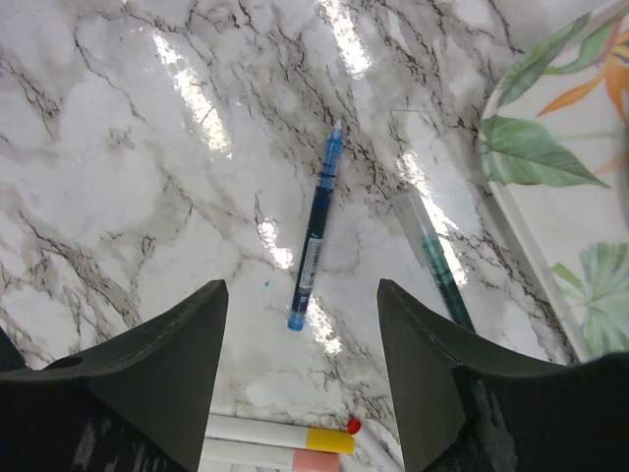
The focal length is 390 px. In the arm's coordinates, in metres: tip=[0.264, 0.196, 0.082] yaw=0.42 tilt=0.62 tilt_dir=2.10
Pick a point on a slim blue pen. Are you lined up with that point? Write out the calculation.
Slim blue pen: pixel (316, 231)
Spot straight below the gripper: (314, 245)
Gap right in the image ≈ 0.001 m
Gap up in the image ≈ 0.007 m
Image right, in the arm's axes = (cos(yaw), sin(yaw)) = (cos(0.42), sin(0.42)) = (0.913, 0.408)
Image up, in the arm's axes = (-sin(yaw), cos(yaw)) = (-0.408, 0.913)
Move = gap right × image right + gap up × image up = 0.001 × (0.913, 0.408) + 0.007 × (-0.408, 0.913) = (-0.002, 0.007) m
Target = tip + move = (0.264, 0.196) + (-0.002, 0.007) = (0.262, 0.203) m
Length of the move = √((-0.002)² + 0.007²) = 0.007 m
Lined up (within 0.02 m)? 0.007 < 0.02, so yes
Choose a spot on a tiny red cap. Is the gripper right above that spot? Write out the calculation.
Tiny red cap: pixel (353, 426)
Spot straight below the gripper: (314, 245)
Gap right in the image ≈ 0.023 m
Gap up in the image ≈ -0.123 m
Image right, in the arm's axes = (cos(yaw), sin(yaw)) = (cos(0.42), sin(0.42)) = (0.913, 0.408)
Image up, in the arm's axes = (-sin(yaw), cos(yaw)) = (-0.408, 0.913)
Move = gap right × image right + gap up × image up = 0.023 × (0.913, 0.408) + (-0.123) × (-0.408, 0.913) = (0.071, -0.103) m
Target = tip + move = (0.264, 0.196) + (0.071, -0.103) = (0.335, 0.093) m
Length of the move = √(0.071² + (-0.103)²) = 0.125 m
Lined up (within 0.02 m)? 0.125 ≥ 0.02, so no
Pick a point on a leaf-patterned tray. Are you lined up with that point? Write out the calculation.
Leaf-patterned tray: pixel (570, 197)
Spot straight below the gripper: (314, 245)
Gap right in the image ≈ 0.133 m
Gap up in the image ≈ 0.025 m
Image right, in the arm's axes = (cos(yaw), sin(yaw)) = (cos(0.42), sin(0.42)) = (0.913, 0.408)
Image up, in the arm's axes = (-sin(yaw), cos(yaw)) = (-0.408, 0.913)
Move = gap right × image right + gap up × image up = 0.133 × (0.913, 0.408) + 0.025 × (-0.408, 0.913) = (0.111, 0.077) m
Target = tip + move = (0.264, 0.196) + (0.111, 0.077) = (0.375, 0.273) m
Length of the move = √(0.111² + 0.077²) = 0.135 m
Lined up (within 0.02 m)? 0.135 ≥ 0.02, so no
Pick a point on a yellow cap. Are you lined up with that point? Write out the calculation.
Yellow cap: pixel (329, 439)
Spot straight below the gripper: (314, 245)
Gap right in the image ≈ 0.007 m
Gap up in the image ≈ -0.130 m
Image right, in the arm's axes = (cos(yaw), sin(yaw)) = (cos(0.42), sin(0.42)) = (0.913, 0.408)
Image up, in the arm's axes = (-sin(yaw), cos(yaw)) = (-0.408, 0.913)
Move = gap right × image right + gap up × image up = 0.007 × (0.913, 0.408) + (-0.130) × (-0.408, 0.913) = (0.059, -0.116) m
Target = tip + move = (0.264, 0.196) + (0.059, -0.116) = (0.323, 0.080) m
Length of the move = √(0.059² + (-0.116)²) = 0.130 m
Lined up (within 0.02 m)? 0.130 ≥ 0.02, so no
